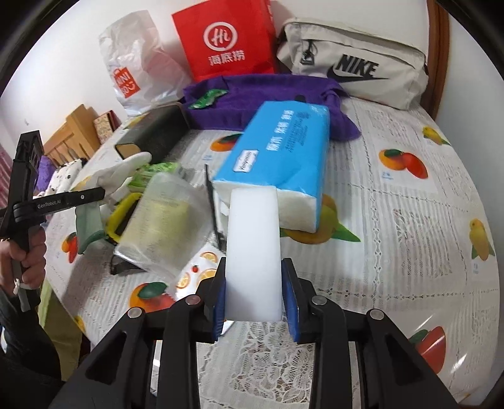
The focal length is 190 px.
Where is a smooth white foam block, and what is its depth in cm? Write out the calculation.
Pixel: (252, 254)
Opposite edges: (226, 253), (280, 254)
Apparent span = √((280 − 226)² + (254 − 253)²) = 54 px
Actual span ≈ 3.0 cm
Distance = focal length × actual span / apparent span = 190 × 3.0 / 54 = 10.6 cm
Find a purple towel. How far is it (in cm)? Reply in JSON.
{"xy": [231, 112], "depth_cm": 27.5}
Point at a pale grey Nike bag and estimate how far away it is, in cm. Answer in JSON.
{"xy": [378, 68], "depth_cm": 25.6}
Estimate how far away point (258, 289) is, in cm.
9.9
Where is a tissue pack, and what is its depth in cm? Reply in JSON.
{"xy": [280, 151], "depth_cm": 16.0}
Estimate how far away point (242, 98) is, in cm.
36.9
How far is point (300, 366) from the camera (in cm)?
11.1
